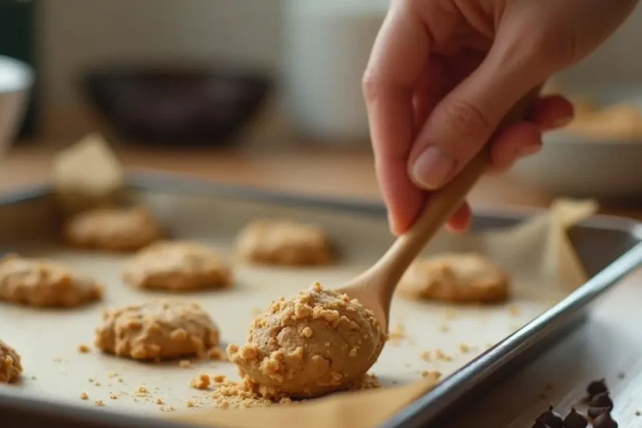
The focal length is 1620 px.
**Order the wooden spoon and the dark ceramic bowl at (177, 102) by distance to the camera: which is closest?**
the wooden spoon

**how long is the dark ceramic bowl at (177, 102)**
approx. 13 centimeters

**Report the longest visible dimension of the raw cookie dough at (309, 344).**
approx. 6 centimeters

